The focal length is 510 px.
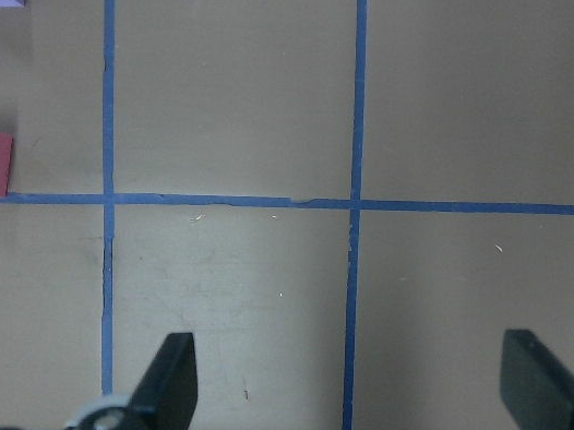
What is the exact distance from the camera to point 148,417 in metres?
0.109

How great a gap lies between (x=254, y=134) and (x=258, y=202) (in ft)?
0.216

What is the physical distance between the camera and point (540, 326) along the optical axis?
0.511 metres

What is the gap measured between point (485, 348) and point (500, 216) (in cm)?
13.6

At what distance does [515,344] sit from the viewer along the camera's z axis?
5.18 inches

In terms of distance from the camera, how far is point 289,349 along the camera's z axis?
0.511 m

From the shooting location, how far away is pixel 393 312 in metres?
0.509

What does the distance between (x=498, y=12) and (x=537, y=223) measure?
212mm

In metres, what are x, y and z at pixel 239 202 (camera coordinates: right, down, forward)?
(-0.046, -0.012, 0.503)

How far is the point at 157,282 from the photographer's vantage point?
50.7 centimetres

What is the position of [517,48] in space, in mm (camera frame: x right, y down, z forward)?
(227, -164, 493)

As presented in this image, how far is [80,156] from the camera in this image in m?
0.500

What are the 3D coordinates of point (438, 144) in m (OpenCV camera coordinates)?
(0.149, -0.070, 0.499)

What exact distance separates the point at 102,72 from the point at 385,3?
0.918ft

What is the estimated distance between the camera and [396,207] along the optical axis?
1.650 feet

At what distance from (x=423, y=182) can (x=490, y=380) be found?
215 millimetres

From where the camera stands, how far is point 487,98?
1.629 ft

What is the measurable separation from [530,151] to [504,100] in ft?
0.186
